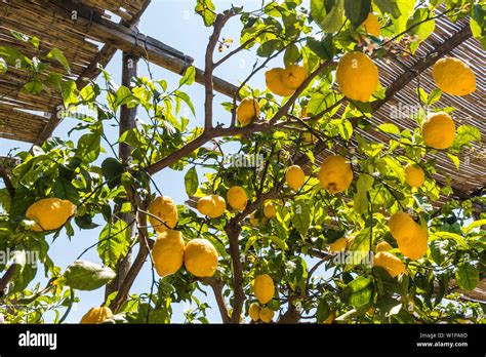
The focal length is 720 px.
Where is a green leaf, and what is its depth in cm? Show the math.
Location: (87, 275)
Endpoints: (63, 276), (115, 275)
Span in the image = √((115 − 63)² + (276 − 275)²) = 52 px
Actual span ≈ 9.9 cm
Depth = focal length × actual span / span in the image = 720 × 9.9 / 52 = 137.1 cm
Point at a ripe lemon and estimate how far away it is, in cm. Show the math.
Location: (49, 213)
Endpoints: (28, 217), (75, 207)
Span in the image = √((75 − 28)² + (217 − 207)²) = 48 px
Actual span ≈ 10.2 cm
Depth = focal length × actual span / span in the image = 720 × 10.2 / 48 = 153.0 cm
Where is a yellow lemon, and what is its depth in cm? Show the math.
Location: (357, 76)
Endpoints: (350, 52), (365, 101)
Span in the image = √((365 − 350)² + (101 − 52)²) = 51 px
Actual span ≈ 10.6 cm
Depth = focal length × actual span / span in the image = 720 × 10.6 / 51 = 149.6 cm
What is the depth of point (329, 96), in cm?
192.8
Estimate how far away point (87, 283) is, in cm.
135.6
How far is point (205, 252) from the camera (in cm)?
155.1
